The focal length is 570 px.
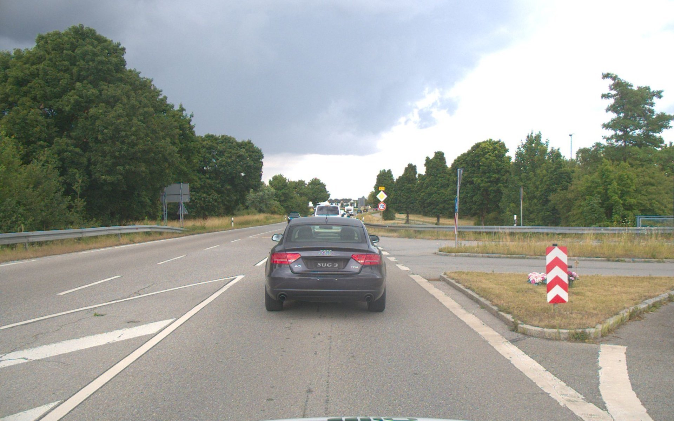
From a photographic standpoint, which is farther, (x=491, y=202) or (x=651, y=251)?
(x=491, y=202)

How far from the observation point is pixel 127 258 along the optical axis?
58.0 ft

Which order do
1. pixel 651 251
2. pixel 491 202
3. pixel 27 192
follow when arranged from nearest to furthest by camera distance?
pixel 651 251 → pixel 27 192 → pixel 491 202

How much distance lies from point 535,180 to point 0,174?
4191 cm

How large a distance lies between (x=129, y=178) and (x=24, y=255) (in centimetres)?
1695

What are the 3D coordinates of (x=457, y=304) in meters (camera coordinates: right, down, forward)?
(1.90, 1.53, 9.34)

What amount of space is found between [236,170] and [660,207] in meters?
44.8

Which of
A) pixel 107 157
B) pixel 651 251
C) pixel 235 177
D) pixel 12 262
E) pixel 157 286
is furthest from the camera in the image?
pixel 235 177

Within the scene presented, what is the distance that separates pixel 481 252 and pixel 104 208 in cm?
2481

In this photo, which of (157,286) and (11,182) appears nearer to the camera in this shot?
(157,286)

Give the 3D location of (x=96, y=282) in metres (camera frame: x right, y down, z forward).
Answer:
(-5.21, 1.52, 12.00)

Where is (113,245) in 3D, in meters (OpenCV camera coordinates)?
(-9.43, 1.50, 23.32)

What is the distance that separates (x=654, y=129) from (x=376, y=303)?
3406 centimetres

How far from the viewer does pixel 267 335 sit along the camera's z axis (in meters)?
7.59

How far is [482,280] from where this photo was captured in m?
11.8

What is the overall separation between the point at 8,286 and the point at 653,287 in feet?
41.3

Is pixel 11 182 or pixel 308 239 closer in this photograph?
pixel 308 239

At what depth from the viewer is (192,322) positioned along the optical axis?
7716 millimetres

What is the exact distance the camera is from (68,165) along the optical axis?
101 feet

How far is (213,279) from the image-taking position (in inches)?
497

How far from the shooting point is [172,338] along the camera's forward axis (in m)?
6.80

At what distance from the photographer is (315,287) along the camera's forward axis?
25.1 ft

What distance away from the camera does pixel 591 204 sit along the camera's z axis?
3184cm
